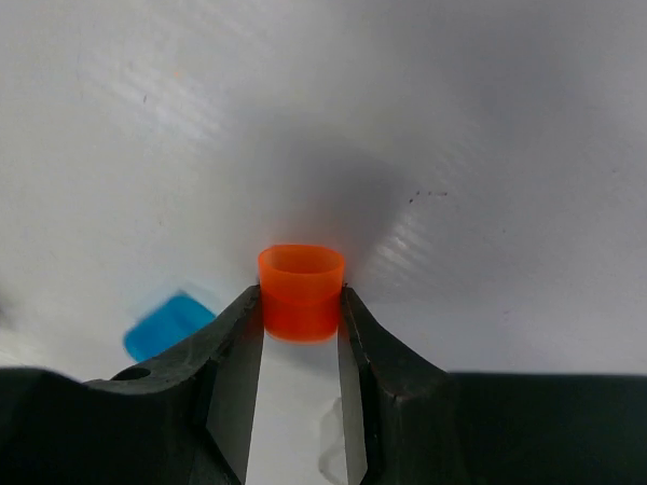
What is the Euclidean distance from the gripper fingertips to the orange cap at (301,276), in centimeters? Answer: 2.3 centimetres.
